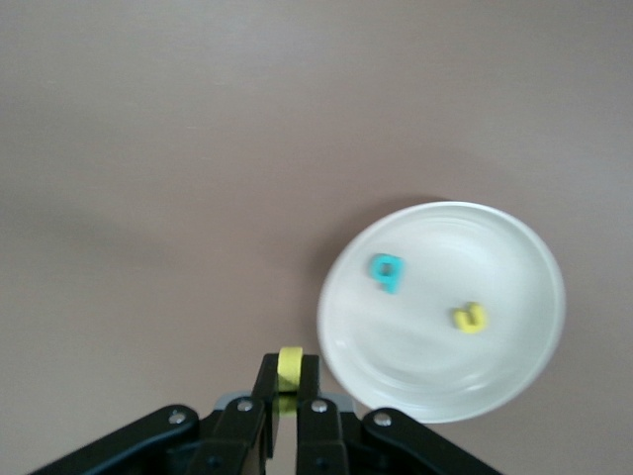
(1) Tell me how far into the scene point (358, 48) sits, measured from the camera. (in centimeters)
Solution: 28.9 cm
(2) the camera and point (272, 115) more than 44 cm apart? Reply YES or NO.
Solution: NO
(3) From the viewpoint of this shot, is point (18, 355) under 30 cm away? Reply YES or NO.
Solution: NO
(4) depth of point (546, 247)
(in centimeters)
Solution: 32.4 cm
